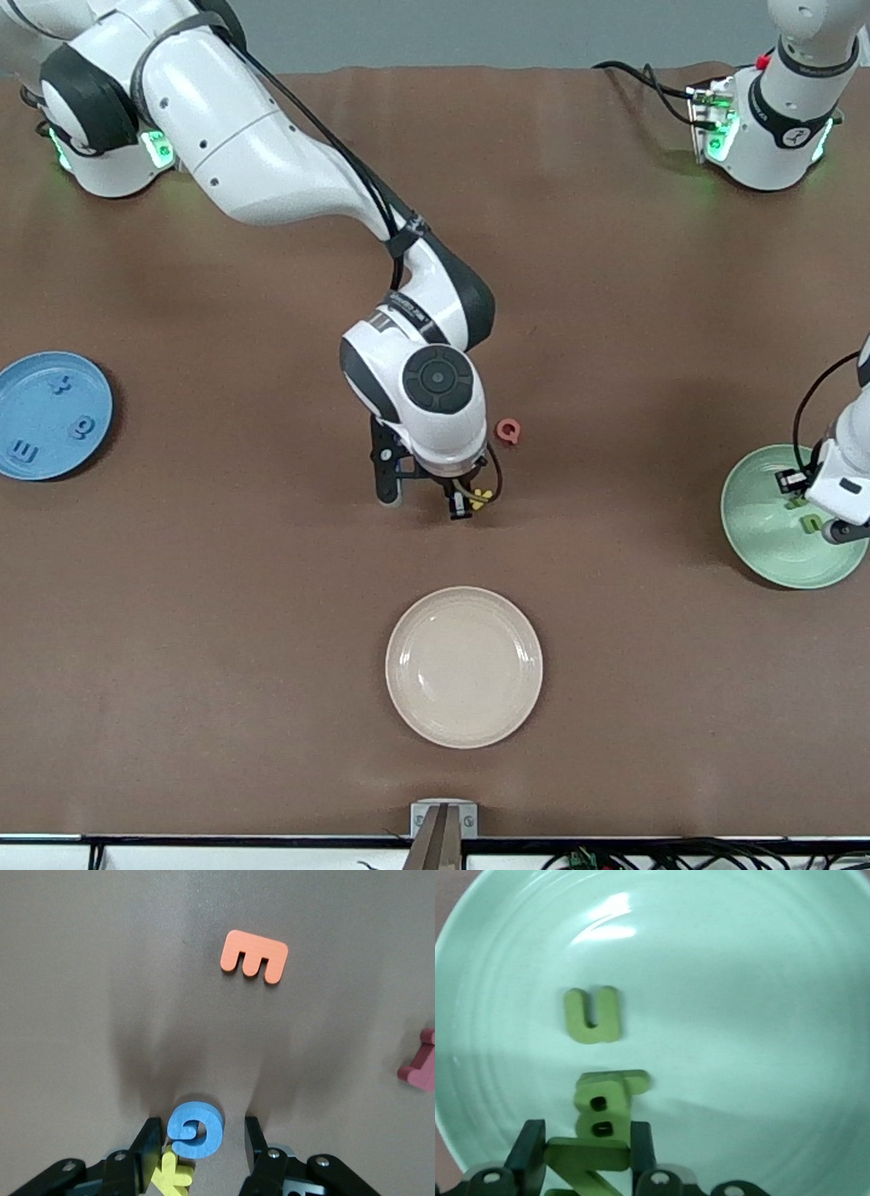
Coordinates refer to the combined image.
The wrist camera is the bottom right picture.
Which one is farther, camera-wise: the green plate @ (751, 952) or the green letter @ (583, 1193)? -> The green plate.
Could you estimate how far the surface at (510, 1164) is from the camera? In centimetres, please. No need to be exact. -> Close to 13 centimetres.
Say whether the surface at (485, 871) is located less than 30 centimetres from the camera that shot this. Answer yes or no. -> Yes
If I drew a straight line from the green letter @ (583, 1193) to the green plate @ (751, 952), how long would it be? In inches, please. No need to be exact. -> About 5 inches.
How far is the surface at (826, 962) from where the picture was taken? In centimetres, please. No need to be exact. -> It's 18 centimetres away.
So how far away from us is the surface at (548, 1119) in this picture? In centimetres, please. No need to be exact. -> 20 centimetres from the camera.
